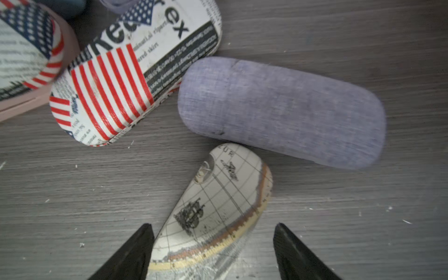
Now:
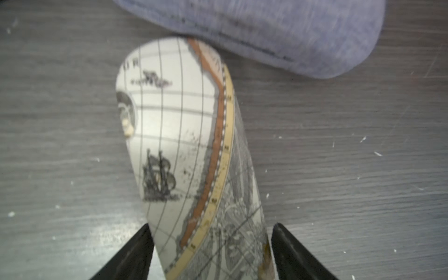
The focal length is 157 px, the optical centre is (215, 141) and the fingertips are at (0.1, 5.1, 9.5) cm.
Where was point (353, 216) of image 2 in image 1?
out of view
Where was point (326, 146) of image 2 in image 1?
[354, 215]
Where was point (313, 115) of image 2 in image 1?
[338, 189]
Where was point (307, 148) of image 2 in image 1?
[336, 217]
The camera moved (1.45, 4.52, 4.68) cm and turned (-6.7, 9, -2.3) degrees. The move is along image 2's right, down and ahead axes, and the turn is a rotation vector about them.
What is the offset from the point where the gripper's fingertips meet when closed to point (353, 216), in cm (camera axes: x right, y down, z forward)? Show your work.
Same point in image 1: out of view, so can't triangulate
Depth ≈ 12.4 cm
Right of the camera ≈ 11.0 cm
Down from the camera ≈ 5.6 cm
From the fingertips = (right, down, depth) - fingertips = (11.0, 5.6, 12.4) - (0.1, 5.1, 9.5) = (10.9, 0.5, 2.9) cm
Between the fingers? no
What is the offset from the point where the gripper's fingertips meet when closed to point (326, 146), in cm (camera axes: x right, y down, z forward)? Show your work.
Same point in image 1: (354, 215)
Lens distortion: small, but non-square pixels can throw off triangulation
Depth ≈ 11.7 cm
Right of the camera = (x - centre x) * depth / focal length = (326 - 215) * 11.7 / 157 = 8.3 cm
Down from the camera = (y - centre y) * depth / focal length = (146 - 141) * 11.7 / 157 = 0.4 cm
From the fingertips = (right, down, depth) - fingertips = (8.3, 0.4, 11.7) - (0.1, 5.1, 9.5) = (8.2, -4.7, 2.2) cm
Between the fingers? no
